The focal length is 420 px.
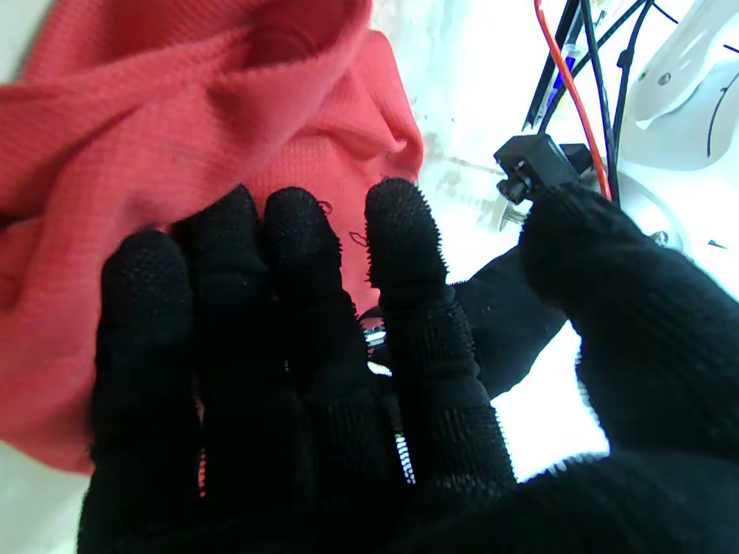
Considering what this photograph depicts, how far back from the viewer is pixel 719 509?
45 mm

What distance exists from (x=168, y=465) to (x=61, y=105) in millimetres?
71

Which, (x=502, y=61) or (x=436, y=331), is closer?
(x=436, y=331)

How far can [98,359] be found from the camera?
8.3cm

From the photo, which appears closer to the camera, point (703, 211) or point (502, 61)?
point (703, 211)

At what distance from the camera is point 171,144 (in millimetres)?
88

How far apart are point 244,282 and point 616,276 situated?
0.237ft

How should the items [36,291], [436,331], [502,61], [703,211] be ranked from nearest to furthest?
[36,291] < [436,331] < [703,211] < [502,61]

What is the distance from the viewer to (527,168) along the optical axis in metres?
0.233

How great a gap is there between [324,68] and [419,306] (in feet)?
0.208

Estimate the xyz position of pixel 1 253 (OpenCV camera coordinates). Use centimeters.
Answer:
(-7.2, -0.5, 7.6)

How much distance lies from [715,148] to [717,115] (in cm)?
1.7

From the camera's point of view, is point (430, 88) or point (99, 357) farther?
point (430, 88)

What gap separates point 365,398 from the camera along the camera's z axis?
0.095 meters

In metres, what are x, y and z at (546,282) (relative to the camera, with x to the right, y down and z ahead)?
(0.033, 0.001, 0.080)

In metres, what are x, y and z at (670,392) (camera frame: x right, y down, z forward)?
(0.040, 0.015, 0.059)

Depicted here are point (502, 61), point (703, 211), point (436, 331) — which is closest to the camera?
point (436, 331)

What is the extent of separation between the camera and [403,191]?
0.358ft

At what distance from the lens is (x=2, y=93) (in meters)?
0.069

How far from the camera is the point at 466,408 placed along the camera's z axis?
97mm

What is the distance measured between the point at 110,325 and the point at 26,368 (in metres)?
0.016

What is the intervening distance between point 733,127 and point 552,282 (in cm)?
21.0

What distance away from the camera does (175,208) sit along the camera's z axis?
0.095 m
